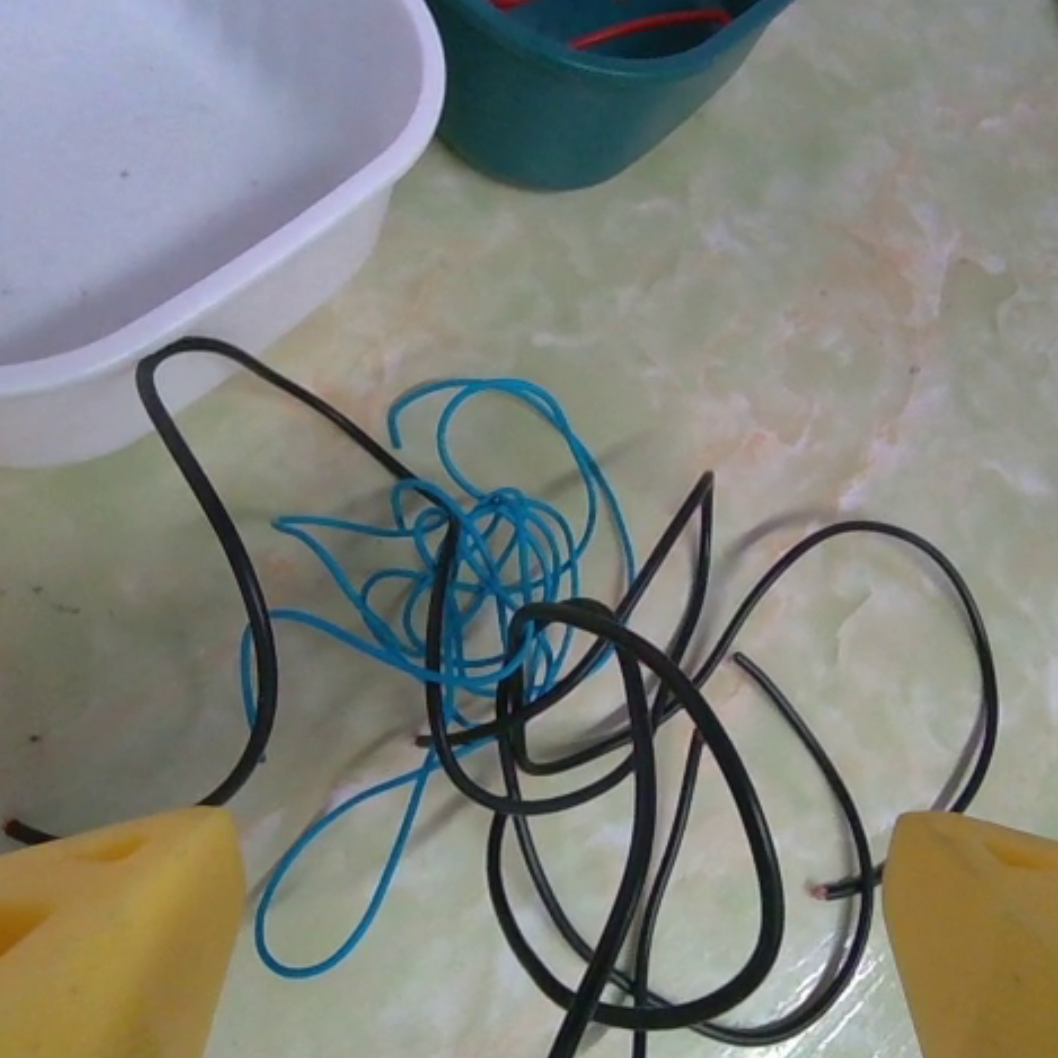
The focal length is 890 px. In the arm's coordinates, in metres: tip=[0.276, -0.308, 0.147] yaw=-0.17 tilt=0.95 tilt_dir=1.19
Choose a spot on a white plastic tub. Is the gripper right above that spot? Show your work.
White plastic tub: at (89, 172)
Where the gripper would land: (410, 855)
Offset right in the picture ≈ -0.105 m
Offset up in the picture ≈ 0.176 m
Picture right, in the arm's axes = (cos(yaw), sin(yaw)) = (cos(-0.17), sin(-0.17)) = (0.986, -0.169)
Picture up, in the arm's axes = (-sin(yaw), cos(yaw)) = (0.169, 0.986)
Move = offset right × picture right + offset up × picture up = -0.105 × (0.986, -0.169) + 0.176 × (0.169, 0.986) = (-0.074, 0.191) m
Goal = tip + move = (0.276, -0.308) + (-0.074, 0.191) = (0.202, -0.117) m
Length of the move = √((-0.074)² + 0.191²) = 0.205 m
Lined up (within 0.02 m)? 0.205 ≥ 0.02, so no
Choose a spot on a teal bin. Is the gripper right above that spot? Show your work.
Teal bin: at (544, 111)
Where the gripper would land: (410, 855)
Offset right in the picture ≈ 0.017 m
Offset up in the picture ≈ 0.193 m
Picture right, in the arm's axes = (cos(yaw), sin(yaw)) = (cos(-0.17), sin(-0.17)) = (0.986, -0.169)
Picture up, in the arm's axes = (-sin(yaw), cos(yaw)) = (0.169, 0.986)
Move = offset right × picture right + offset up × picture up = 0.017 × (0.986, -0.169) + 0.193 × (0.169, 0.986) = (0.049, 0.187) m
Goal = tip + move = (0.276, -0.308) + (0.049, 0.187) = (0.325, -0.121) m
Length of the move = √(0.049² + 0.187²) = 0.193 m
Lined up (within 0.02 m)? 0.193 ≥ 0.02, so no
